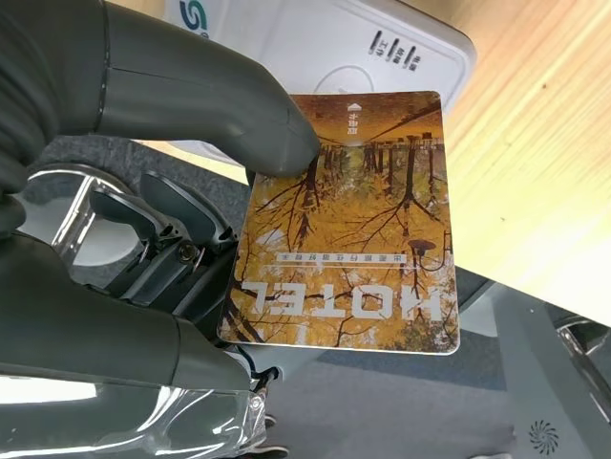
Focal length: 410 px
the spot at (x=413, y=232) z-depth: 11.4 centimetres
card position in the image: (x=348, y=225)
